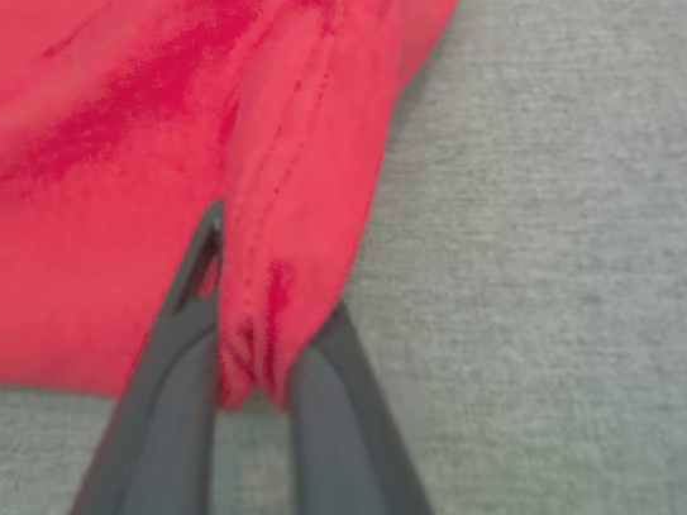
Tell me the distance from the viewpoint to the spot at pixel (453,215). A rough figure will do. Depth: 13 centimetres.
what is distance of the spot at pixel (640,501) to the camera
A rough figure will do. 11 centimetres.
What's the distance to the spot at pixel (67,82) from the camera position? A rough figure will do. I'd say 13 centimetres.
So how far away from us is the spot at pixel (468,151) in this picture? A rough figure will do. About 14 centimetres.
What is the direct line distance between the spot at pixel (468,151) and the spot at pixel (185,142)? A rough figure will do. I get 6 centimetres.
